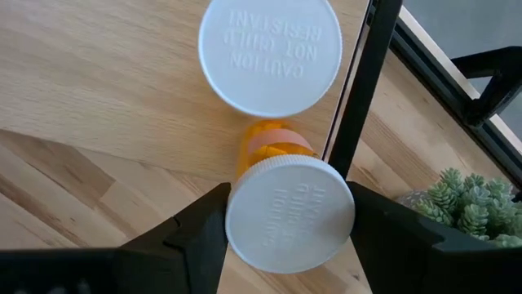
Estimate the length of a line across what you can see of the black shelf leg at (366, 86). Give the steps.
Physical size ≈ 1.1 cm
Opposite edges: (353, 83), (374, 89)
Size in the image = √((374 - 353)² + (89 - 83)²) = 22 px
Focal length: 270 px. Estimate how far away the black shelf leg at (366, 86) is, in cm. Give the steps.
Depth = focal length · physical size / size in the image = 270 · 1.1 / 22 = 13.5 cm
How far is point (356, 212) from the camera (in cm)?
9.1
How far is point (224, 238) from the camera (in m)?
0.088
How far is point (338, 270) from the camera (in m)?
0.339
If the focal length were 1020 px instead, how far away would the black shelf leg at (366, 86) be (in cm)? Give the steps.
Depth = focal length · physical size / size in the image = 1020 · 1.1 / 22 = 51.0 cm
